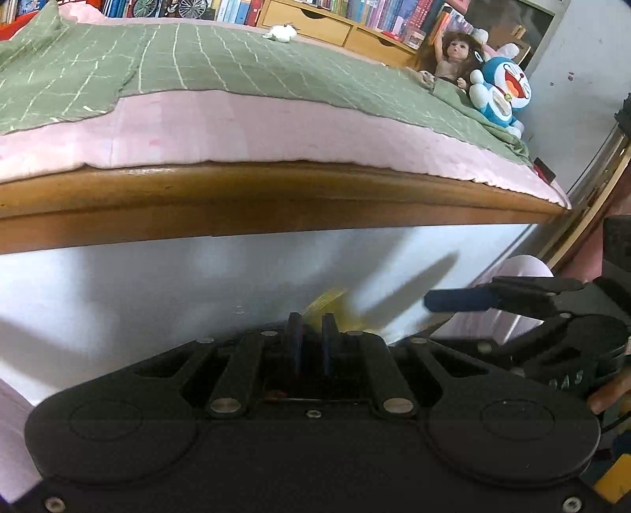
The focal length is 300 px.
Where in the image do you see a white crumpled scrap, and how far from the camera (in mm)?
[282, 32], 403 mm

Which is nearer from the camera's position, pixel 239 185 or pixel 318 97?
pixel 239 185

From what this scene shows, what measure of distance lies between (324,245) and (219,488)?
0.254 meters

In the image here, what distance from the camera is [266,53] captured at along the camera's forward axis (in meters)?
0.296

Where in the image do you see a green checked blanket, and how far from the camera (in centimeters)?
[196,59], 21.6 centimeters

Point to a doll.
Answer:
[453,55]

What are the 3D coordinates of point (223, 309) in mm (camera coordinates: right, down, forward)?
(-91, 60, 291)

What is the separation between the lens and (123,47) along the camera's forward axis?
0.655ft

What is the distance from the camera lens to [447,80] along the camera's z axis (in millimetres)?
648

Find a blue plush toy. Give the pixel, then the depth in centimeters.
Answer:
[501,91], 57.5 centimeters

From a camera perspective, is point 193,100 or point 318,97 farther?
point 318,97

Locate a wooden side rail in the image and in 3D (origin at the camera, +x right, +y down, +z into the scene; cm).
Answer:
(275, 197), at (-2.1, -3.1, 16.8)

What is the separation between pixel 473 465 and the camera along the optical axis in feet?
0.118

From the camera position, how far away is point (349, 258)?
0.322 meters

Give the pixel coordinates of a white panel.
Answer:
[157, 284]

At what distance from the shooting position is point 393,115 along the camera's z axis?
0.939 ft

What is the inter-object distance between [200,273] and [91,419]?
19.4 centimetres

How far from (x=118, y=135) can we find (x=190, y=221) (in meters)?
0.067

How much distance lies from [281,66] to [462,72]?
0.626 m

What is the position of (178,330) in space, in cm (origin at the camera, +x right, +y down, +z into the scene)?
(-14.1, 8.4, 28.4)

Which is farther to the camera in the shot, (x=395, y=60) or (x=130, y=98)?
(x=395, y=60)

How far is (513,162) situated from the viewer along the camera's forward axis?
45.0 cm

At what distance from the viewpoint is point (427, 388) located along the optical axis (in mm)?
70
